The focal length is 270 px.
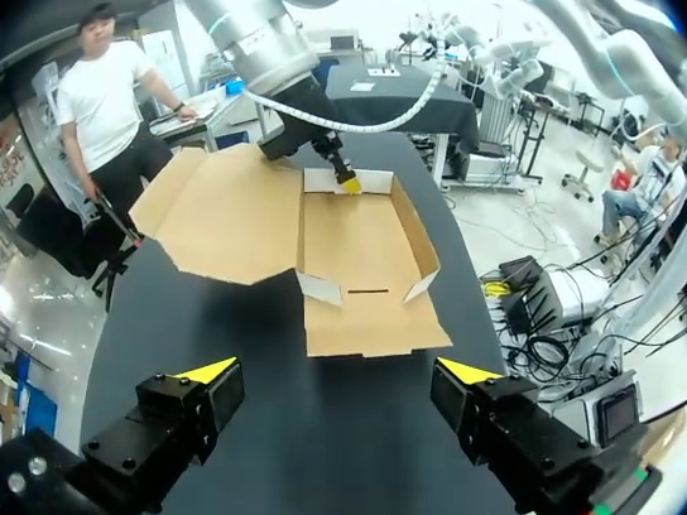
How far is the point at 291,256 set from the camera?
9.87 inches

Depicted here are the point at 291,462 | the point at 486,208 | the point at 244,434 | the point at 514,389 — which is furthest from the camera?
the point at 486,208

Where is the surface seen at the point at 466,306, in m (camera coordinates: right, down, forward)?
(0.180, 0.069, 0.354)

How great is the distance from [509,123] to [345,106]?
4.366 ft

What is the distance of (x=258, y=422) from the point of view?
0.880 ft

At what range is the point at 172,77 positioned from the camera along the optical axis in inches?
101.10

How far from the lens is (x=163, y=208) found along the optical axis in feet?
0.802

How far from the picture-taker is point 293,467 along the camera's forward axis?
23.0cm

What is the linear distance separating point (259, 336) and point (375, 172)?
0.298 m

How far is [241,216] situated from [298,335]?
175 mm

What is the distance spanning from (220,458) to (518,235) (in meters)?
1.801

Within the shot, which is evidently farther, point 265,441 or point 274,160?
point 274,160

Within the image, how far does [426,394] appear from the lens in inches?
11.02

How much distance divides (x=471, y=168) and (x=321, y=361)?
5.448 ft

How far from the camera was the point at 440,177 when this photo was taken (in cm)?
145.8

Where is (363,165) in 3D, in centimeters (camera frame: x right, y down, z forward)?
(4.8, -22.2, 61.5)

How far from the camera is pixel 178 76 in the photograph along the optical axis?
2.708m

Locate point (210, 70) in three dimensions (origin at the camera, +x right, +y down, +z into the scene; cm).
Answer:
(-208.1, -304.6, 305.7)

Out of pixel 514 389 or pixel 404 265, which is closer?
pixel 514 389

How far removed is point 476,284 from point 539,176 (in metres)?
2.209

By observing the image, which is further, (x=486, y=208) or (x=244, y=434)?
(x=486, y=208)

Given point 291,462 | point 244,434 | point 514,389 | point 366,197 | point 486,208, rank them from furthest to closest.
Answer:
point 486,208
point 366,197
point 244,434
point 291,462
point 514,389

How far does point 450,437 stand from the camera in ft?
0.787
